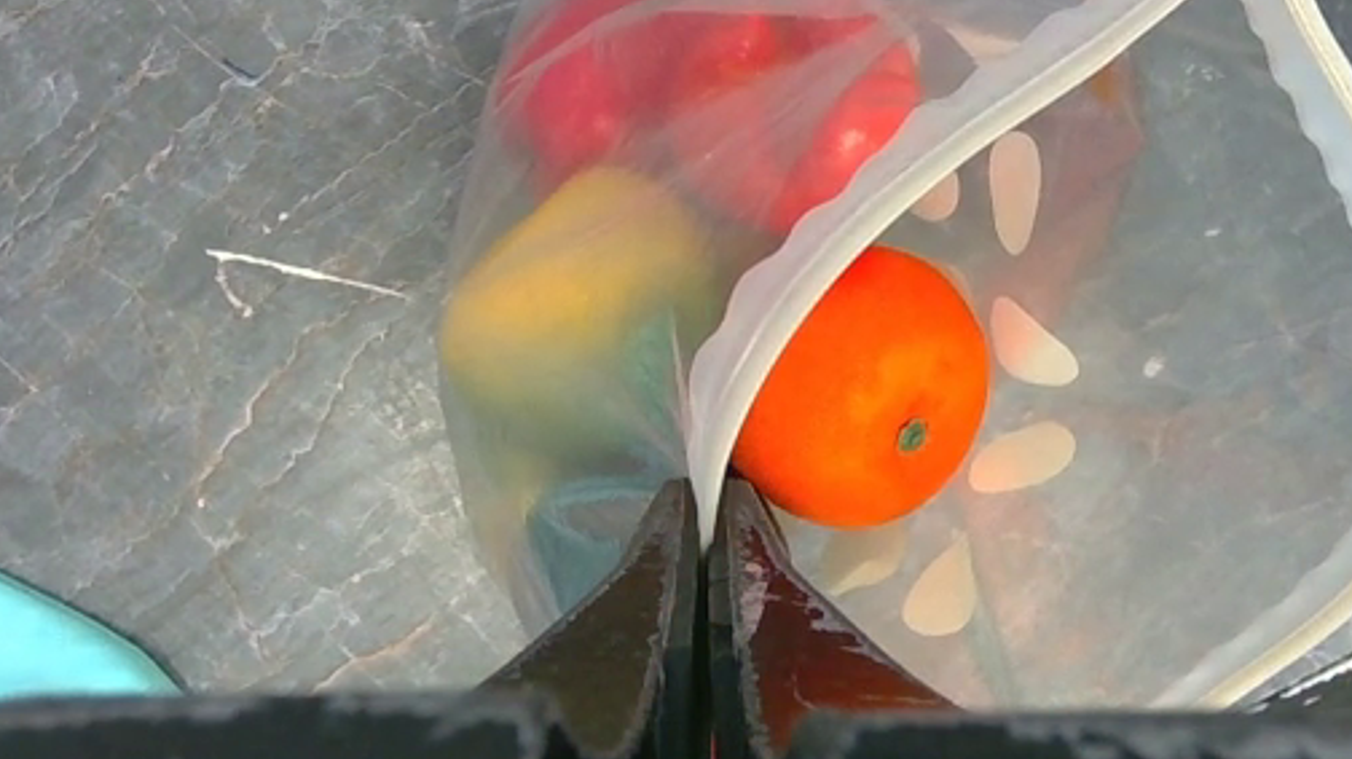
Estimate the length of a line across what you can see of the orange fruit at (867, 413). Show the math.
Physical size: about 7.3 cm
Edge pixels: (800, 514), (952, 286)
Size in pixels = sqrt((952 - 800)^2 + (514 - 286)^2) = 274 px
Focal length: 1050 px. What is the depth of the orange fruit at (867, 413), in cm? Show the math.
Distance = focal length * physical size / size in pixels = 1050 * 7.3 / 274 = 28.0 cm
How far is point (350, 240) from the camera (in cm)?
35.4
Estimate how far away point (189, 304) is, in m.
0.350
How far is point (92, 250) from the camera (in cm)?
34.4
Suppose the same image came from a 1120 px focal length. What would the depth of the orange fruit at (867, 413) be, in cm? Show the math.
Distance = focal length * physical size / size in pixels = 1120 * 7.3 / 274 = 29.8 cm
